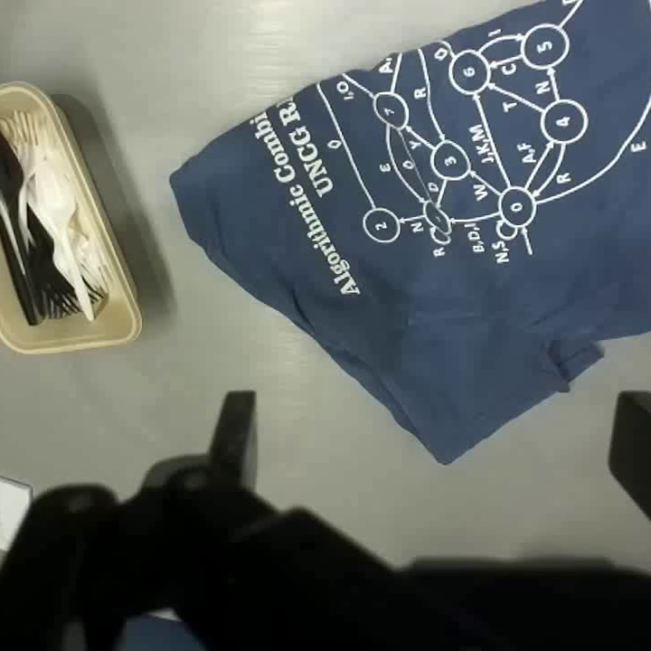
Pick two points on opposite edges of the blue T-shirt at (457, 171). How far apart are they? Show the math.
Physical size ~ 28.0 cm
Endpoints: (389, 56), (579, 373)
Apparent size = sqrt((579 - 389)**2 + (373 - 56)**2) = 370 px
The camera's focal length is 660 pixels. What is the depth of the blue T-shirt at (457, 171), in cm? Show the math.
Distance = focal length * physical size / apparent size = 660 * 28.0 / 370 = 49.9 cm
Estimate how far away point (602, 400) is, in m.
0.54
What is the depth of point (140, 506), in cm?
11.6
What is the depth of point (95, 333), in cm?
58.9
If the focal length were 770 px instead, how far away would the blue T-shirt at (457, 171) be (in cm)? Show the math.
Distance = focal length * physical size / apparent size = 770 * 28.0 / 370 = 58.3 cm
